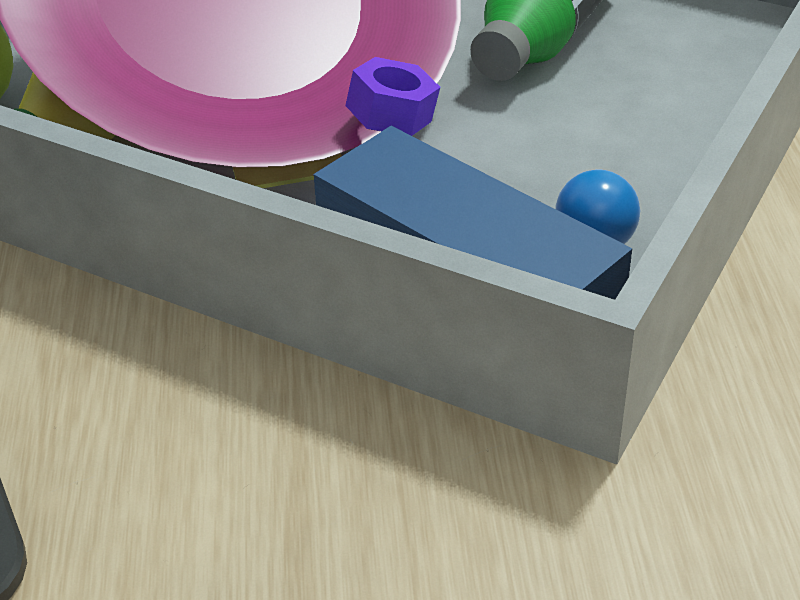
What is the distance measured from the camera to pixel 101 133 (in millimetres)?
701

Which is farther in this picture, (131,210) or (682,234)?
(131,210)

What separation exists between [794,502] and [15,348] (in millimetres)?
343

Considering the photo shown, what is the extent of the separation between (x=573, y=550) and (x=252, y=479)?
5.20 inches

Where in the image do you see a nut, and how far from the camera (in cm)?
(392, 95), 65.3 cm

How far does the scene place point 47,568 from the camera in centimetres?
51.8

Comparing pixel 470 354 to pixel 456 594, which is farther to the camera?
pixel 470 354

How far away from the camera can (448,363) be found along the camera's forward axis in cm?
56.3

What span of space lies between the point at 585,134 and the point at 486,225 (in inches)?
6.00

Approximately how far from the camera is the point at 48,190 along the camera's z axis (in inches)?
24.56

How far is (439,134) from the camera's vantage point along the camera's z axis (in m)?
0.72

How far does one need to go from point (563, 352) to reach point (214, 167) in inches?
10.12

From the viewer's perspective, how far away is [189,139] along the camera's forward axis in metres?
0.66

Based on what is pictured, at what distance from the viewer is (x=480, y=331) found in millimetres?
541

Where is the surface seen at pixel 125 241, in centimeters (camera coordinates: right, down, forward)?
(-12.6, -2.7, 61.9)

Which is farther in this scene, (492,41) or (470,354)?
(492,41)

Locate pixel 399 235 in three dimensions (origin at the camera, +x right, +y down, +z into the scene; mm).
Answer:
(0, -26, 545)

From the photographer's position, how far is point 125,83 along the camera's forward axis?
0.68m
